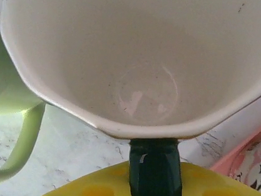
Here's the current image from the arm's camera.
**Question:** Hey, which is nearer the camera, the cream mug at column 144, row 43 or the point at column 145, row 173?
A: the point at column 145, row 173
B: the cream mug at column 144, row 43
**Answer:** A

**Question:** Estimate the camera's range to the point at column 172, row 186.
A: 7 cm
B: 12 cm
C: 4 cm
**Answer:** A

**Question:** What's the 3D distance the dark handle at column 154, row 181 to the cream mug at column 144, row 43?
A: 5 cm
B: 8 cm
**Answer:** B

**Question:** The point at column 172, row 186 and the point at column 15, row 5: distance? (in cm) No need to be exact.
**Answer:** 7 cm

